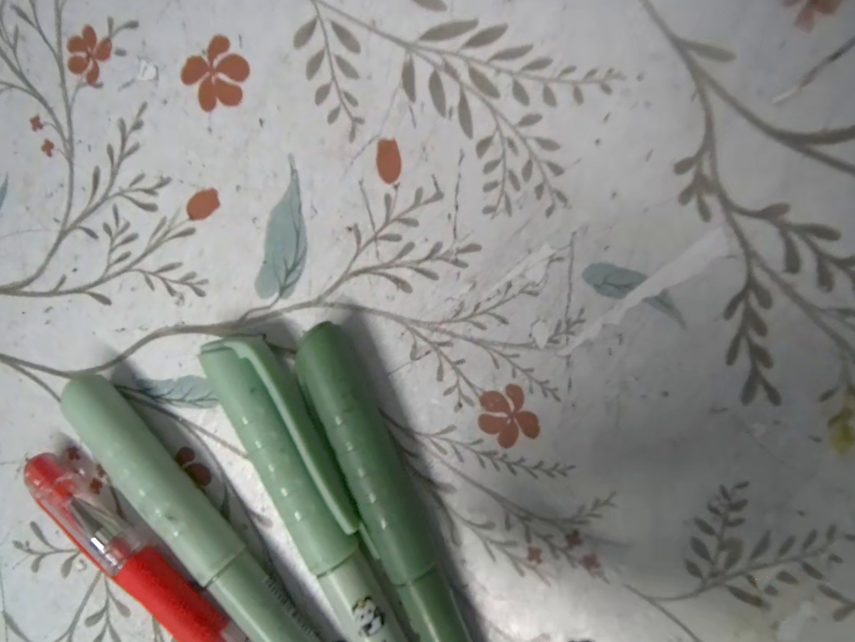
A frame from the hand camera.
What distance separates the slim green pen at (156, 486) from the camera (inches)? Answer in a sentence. Relative to the camera, the slim green pen at (156, 486) sits at a depth of 5.3 inches.
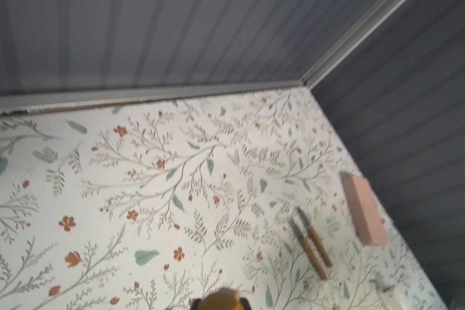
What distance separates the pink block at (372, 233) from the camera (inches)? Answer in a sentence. Relative to the camera, the pink block at (372, 233) sits at a depth of 21.0 inches.
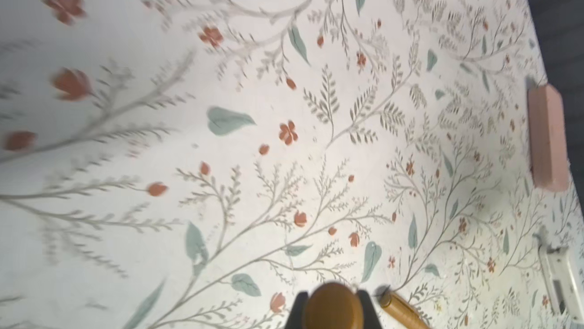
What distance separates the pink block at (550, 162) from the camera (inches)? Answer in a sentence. Relative to the camera, the pink block at (550, 162) sits at a depth of 18.5 inches.
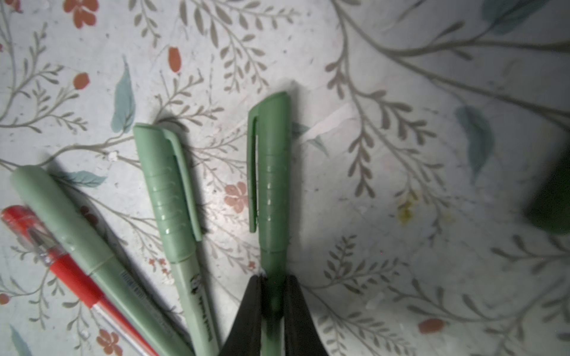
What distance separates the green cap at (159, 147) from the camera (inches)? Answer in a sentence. Relative to the camera, the green cap at (159, 147) sits at a depth of 3.3 inches.
